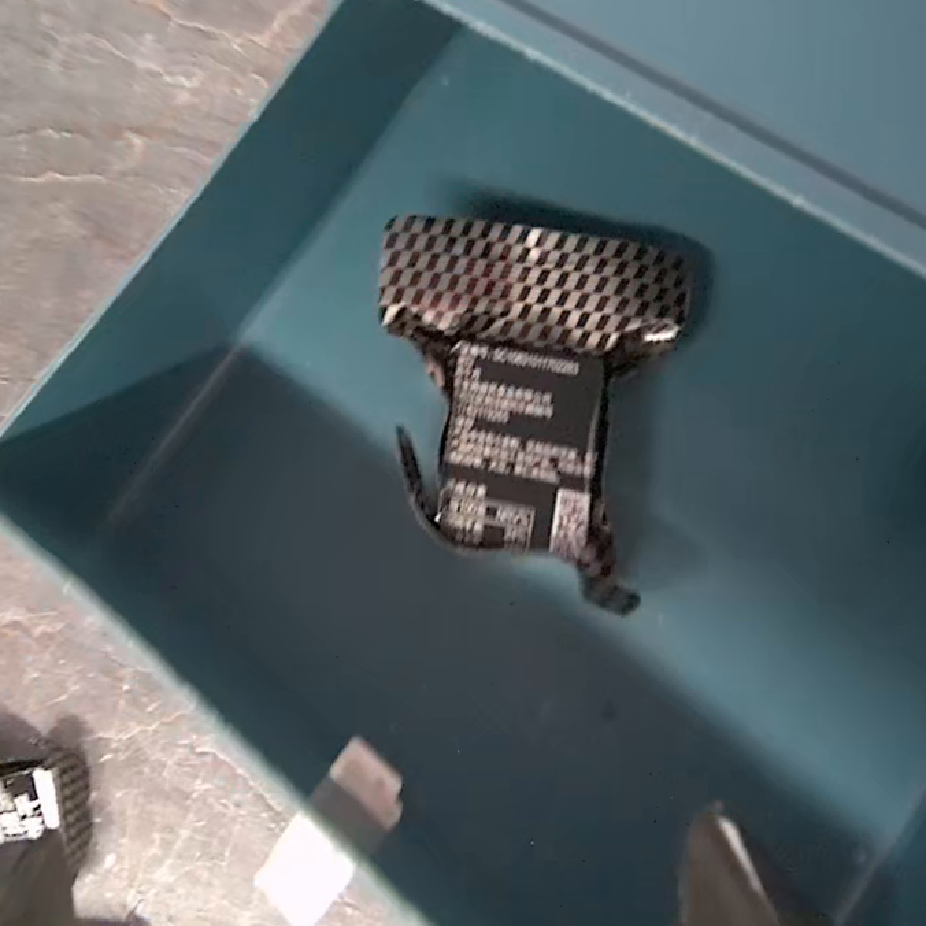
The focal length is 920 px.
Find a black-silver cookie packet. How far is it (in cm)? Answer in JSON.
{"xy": [530, 317], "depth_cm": 20.9}
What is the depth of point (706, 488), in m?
0.21
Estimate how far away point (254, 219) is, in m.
0.21
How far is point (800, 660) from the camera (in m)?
0.20
